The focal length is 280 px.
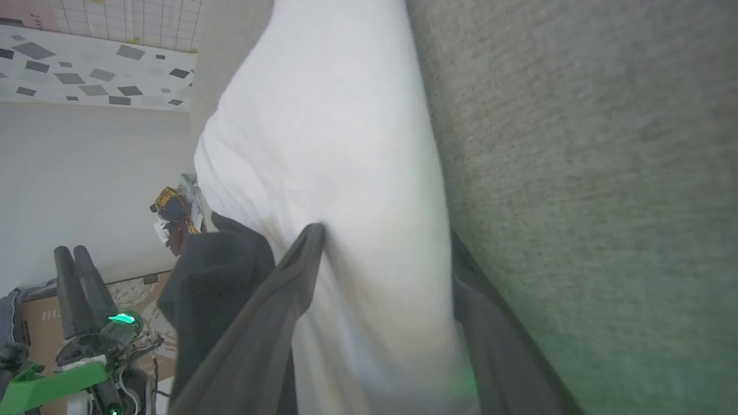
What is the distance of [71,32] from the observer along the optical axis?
84.4 cm

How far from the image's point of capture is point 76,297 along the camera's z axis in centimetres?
25.4

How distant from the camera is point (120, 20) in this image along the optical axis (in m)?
0.865

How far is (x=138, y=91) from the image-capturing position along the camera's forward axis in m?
1.247
